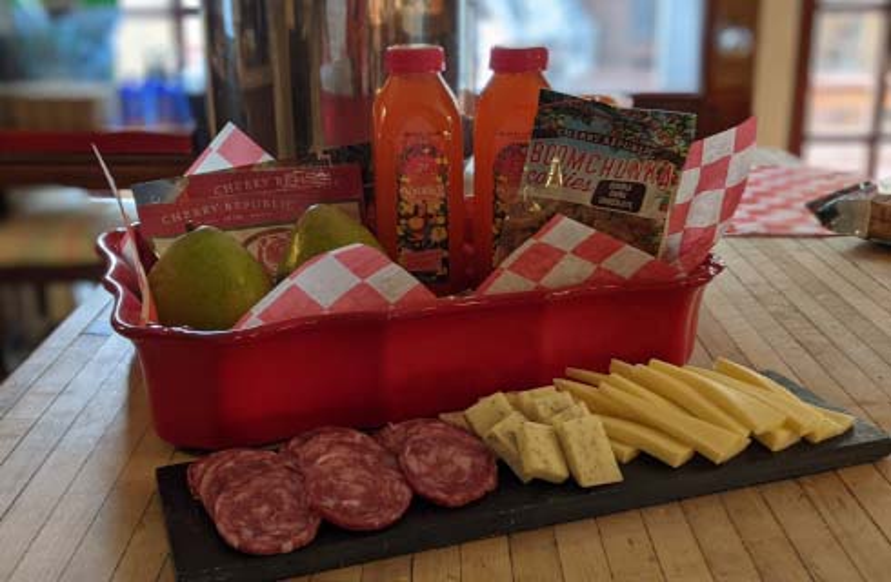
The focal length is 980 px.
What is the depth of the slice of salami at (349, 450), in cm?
67.1
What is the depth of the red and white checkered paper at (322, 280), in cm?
72.6
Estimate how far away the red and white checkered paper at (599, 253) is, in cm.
79.4
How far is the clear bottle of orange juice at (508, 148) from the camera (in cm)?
87.0
